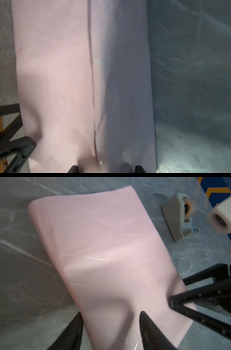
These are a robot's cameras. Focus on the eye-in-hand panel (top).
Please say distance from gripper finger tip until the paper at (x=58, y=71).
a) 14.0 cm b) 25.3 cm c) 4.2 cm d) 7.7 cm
d
